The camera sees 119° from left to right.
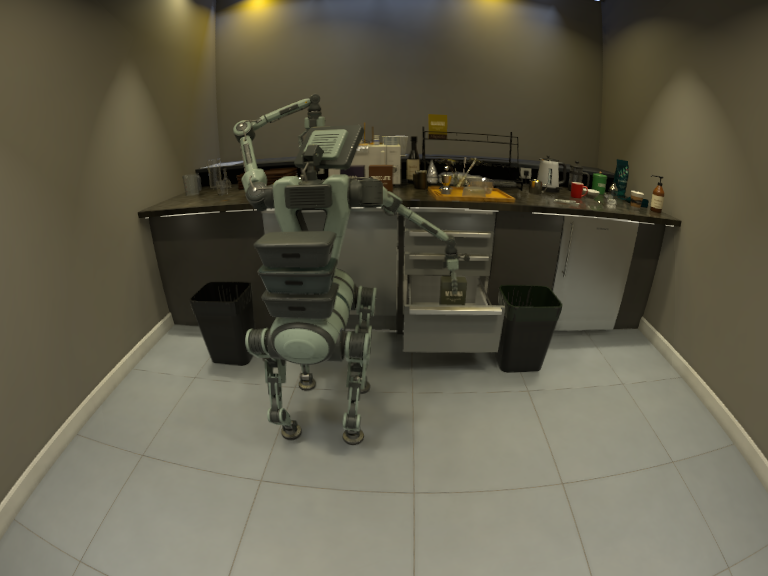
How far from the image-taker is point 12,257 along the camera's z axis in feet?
3.316

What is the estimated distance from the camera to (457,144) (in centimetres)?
286.3

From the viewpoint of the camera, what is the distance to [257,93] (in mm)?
2736

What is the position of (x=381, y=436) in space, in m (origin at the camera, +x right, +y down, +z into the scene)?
(-0.011, 0.648, 1.531)

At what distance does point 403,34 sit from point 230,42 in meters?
1.490

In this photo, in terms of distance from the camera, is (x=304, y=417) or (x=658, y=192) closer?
(x=304, y=417)

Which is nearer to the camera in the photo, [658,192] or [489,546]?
[489,546]

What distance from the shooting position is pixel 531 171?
8.174ft

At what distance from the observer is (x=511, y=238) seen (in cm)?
196.5

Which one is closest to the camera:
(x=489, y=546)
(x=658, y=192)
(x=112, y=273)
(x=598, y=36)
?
(x=489, y=546)

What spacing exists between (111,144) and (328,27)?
1.924 m

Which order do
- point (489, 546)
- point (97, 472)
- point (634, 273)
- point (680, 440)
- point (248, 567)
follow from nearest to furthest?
point (248, 567) → point (489, 546) → point (97, 472) → point (680, 440) → point (634, 273)

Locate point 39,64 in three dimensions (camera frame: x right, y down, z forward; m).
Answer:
(-1.575, -1.022, 0.939)

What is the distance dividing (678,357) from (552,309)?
104.8 centimetres

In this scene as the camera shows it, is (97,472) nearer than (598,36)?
Yes

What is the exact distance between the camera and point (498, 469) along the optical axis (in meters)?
1.334

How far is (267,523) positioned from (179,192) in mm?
2296

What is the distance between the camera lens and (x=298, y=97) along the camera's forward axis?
9.022 ft

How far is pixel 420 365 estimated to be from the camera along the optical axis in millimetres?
2007

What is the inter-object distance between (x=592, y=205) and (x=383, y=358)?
1.534 meters

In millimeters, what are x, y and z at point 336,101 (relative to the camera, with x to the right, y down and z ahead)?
(-389, -1526, 2759)

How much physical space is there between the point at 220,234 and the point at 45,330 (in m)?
1.171

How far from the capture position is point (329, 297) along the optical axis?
1152 mm
